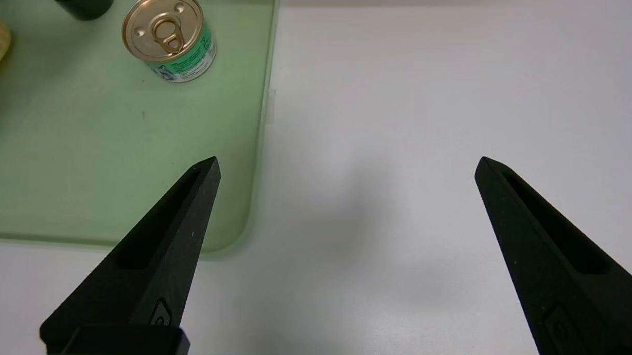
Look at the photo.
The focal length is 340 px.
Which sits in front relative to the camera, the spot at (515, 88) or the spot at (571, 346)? The spot at (571, 346)
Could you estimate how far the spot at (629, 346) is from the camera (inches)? 2.4 inches
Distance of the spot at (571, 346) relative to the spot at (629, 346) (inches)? 0.6 inches
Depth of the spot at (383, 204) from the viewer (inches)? 10.1 inches
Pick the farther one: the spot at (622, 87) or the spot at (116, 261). The spot at (622, 87)
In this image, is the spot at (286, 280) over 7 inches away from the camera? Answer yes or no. Yes
